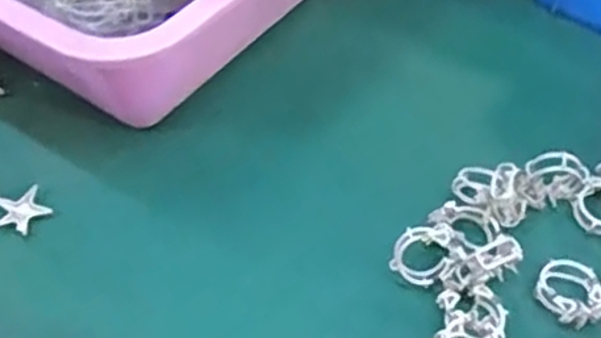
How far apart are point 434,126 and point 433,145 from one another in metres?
0.013

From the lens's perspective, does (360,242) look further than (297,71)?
No

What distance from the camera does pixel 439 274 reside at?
33.6cm

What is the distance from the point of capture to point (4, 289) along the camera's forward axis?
0.341 metres

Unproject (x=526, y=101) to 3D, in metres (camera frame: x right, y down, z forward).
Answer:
(0.126, -0.037, 0.433)

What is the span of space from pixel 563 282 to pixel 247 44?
0.685 ft

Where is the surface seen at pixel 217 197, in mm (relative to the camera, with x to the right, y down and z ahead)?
(-40, 14, 378)

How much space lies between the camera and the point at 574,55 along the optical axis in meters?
0.454

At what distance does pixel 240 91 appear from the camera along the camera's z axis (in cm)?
42.2

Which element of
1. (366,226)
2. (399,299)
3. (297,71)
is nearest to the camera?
(399,299)

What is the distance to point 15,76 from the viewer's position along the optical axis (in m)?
0.417

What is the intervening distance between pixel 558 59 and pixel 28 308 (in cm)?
31.3

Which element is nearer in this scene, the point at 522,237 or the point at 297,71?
the point at 522,237

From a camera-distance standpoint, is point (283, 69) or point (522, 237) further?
point (283, 69)

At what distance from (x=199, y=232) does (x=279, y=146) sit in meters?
0.065

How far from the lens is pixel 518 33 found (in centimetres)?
46.5

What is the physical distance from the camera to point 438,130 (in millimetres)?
419

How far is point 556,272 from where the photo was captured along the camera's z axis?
1.127ft

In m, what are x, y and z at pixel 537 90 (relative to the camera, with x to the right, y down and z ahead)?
(0.133, -0.044, 0.438)

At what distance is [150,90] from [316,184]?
9.4 cm

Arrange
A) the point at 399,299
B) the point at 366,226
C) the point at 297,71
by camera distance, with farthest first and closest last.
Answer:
1. the point at 297,71
2. the point at 366,226
3. the point at 399,299

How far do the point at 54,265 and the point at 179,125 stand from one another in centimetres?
9.7

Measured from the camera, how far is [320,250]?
368 mm
